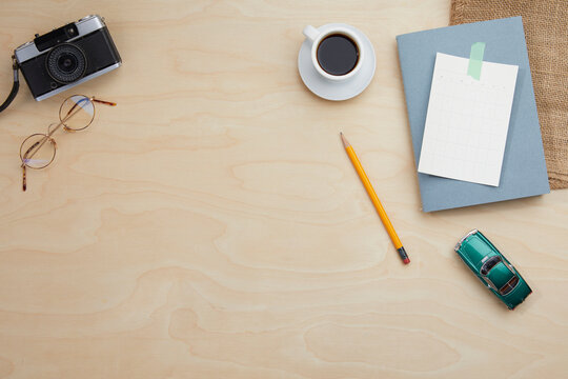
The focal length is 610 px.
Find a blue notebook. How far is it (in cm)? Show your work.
Position in the image: (521, 120)
Opposite edges: (453, 27), (502, 200)
Size in the image = sqrt((502 - 453)**2 + (200 - 27)**2) = 180 px
Physical size ~ 24.6 cm
Depth = focal length * physical size / size in the image = 610 * 24.6 / 180 = 83.4 cm
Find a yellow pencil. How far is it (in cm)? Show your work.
Position in the image: (374, 200)
Opposite edges: (340, 133), (407, 263)
Size in the image = sqrt((407 - 340)**2 + (263 - 133)**2) = 146 px
Physical size ~ 20.3 cm
Depth = focal length * physical size / size in the image = 610 * 20.3 / 146 = 84.8 cm
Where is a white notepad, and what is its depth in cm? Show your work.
Position in the image: (467, 120)
Opposite edges: (458, 179), (483, 62)
Size in the image = sqrt((483 - 458)**2 + (179 - 62)**2) = 120 px
Physical size ~ 16.4 cm
Depth = focal length * physical size / size in the image = 610 * 16.4 / 120 = 83.4 cm
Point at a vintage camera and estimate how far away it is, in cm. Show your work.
Position in the image: (67, 57)
Opposite edges: (23, 75), (112, 39)
Size in the image = sqrt((112 - 23)**2 + (75 - 39)**2) = 96 px
Physical size ~ 13.1 cm
Depth = focal length * physical size / size in the image = 610 * 13.1 / 96 = 83.2 cm
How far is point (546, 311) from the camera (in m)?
0.844
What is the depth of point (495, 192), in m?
0.838
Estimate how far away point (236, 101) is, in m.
0.856
